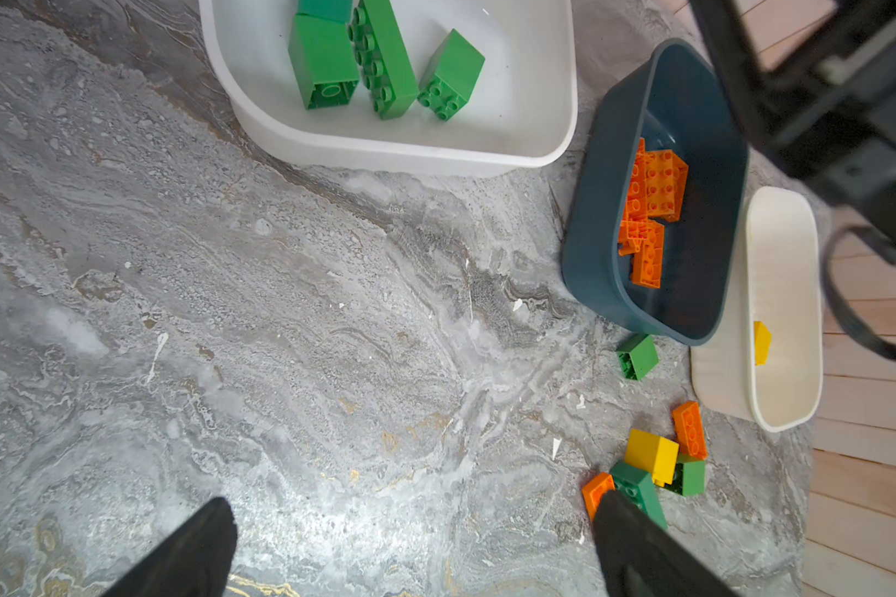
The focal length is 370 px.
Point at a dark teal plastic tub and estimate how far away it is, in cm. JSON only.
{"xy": [666, 105], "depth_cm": 39.2}
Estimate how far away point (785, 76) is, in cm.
13.3
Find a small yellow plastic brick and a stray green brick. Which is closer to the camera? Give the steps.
Small yellow plastic brick: pixel (651, 452), depth ≈ 36.3 cm
Stray green brick: pixel (454, 67), depth ≈ 26.6 cm
Comparison: 26.6 < 36.3
Closer: stray green brick
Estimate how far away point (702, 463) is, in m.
0.39
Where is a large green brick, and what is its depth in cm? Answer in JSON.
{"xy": [319, 46], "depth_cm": 22.6}
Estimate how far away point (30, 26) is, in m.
0.20
